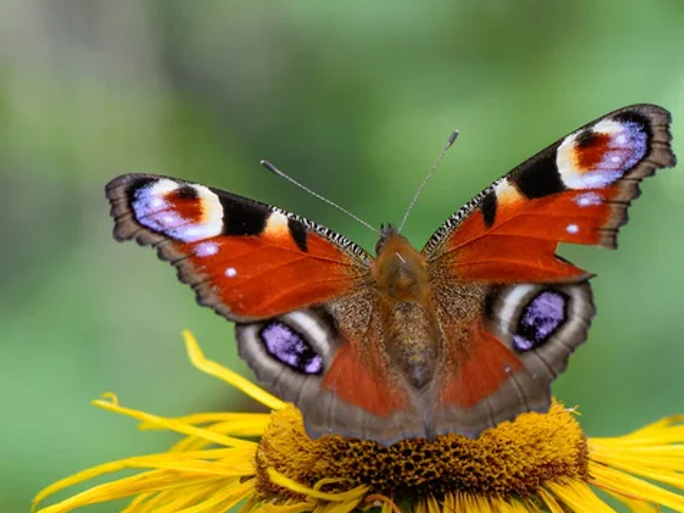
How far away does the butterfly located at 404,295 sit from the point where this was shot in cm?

About 17.6 centimeters

